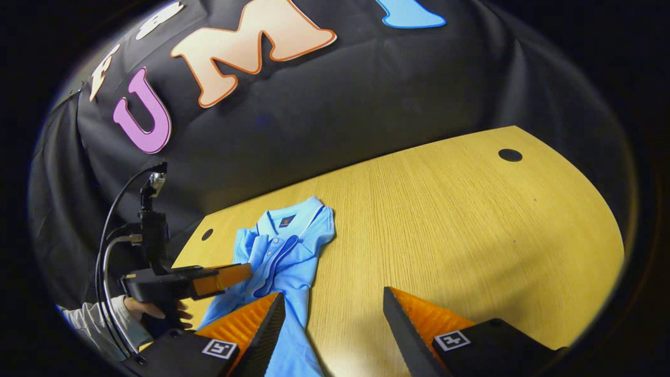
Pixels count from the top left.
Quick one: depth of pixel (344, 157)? ~0.49 metres
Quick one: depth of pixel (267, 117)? ~0.42 metres
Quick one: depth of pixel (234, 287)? ~0.28 metres
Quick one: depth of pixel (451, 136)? ~0.44 metres
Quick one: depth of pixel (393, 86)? ~0.37 metres
